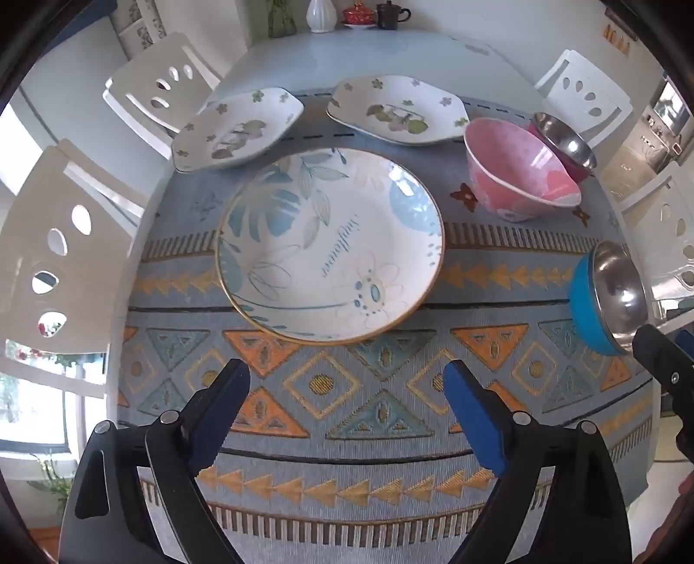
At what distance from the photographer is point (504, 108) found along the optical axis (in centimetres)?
36.1

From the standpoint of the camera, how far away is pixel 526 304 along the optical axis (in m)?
0.230

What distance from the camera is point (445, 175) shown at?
0.289m

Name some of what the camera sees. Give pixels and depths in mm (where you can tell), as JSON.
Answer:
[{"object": "patterned blue mat", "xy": [347, 434], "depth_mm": 198}, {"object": "pink bowl", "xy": [520, 169], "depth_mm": 272}, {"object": "blue steel bowl", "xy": [607, 299]}, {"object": "round leaf-patterned plate", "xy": [329, 247], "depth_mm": 250}]

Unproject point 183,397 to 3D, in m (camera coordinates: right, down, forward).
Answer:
(-0.156, 0.103, 0.208)

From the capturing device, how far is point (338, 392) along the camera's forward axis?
0.211 metres

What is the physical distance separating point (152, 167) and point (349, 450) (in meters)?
0.760

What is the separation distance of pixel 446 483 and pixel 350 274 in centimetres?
21.2

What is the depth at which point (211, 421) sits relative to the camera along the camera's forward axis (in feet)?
0.255

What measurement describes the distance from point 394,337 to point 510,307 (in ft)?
0.409

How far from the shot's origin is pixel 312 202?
270 millimetres

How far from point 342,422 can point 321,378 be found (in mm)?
41

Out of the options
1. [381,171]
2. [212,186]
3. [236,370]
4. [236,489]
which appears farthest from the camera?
[212,186]

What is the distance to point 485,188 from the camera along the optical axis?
232 millimetres

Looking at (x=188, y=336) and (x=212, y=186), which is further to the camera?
(x=212, y=186)

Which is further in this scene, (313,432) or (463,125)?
(463,125)

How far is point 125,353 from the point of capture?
0.223m

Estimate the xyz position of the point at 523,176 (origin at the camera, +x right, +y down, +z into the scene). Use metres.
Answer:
(0.238, -0.151, 0.273)
